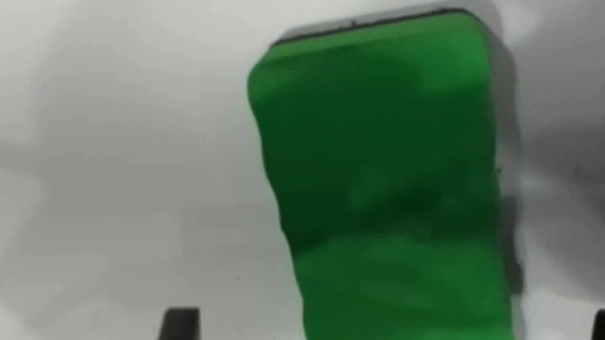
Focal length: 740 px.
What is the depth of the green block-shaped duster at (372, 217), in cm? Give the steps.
Actual size ≈ 6.0 cm
Edges: (283, 233), (518, 193)
Size in pixels = √((518 - 283)² + (233 - 193)²) = 238 px
Depth = focal length · actual size / size in pixels = 740 · 6.0 / 238 = 18.7 cm
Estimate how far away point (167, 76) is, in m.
0.19
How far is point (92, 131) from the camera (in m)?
0.21
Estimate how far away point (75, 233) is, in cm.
22.6
